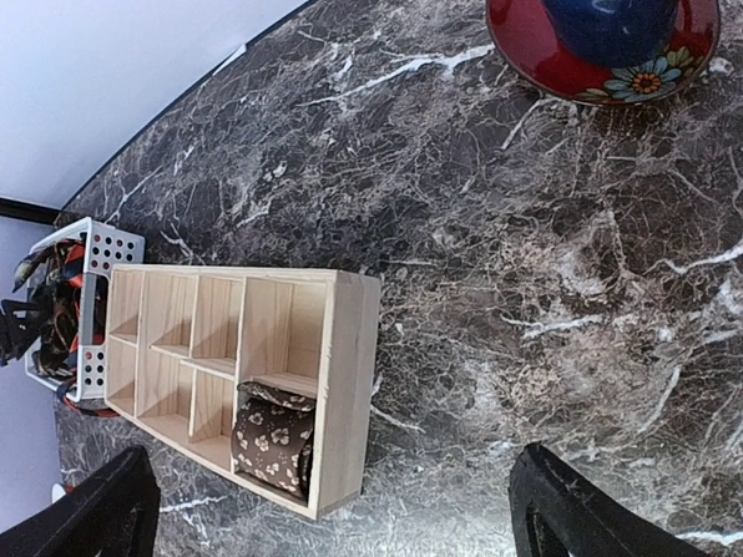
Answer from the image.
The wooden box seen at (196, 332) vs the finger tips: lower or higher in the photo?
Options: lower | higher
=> higher
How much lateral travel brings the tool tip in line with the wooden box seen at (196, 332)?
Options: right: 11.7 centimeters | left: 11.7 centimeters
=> left: 11.7 centimeters
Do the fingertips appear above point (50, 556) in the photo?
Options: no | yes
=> yes
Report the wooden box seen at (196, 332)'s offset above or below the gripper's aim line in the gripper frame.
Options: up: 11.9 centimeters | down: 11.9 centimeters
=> down: 11.9 centimeters
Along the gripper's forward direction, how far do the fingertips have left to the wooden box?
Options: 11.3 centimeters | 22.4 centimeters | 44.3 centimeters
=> 22.4 centimeters
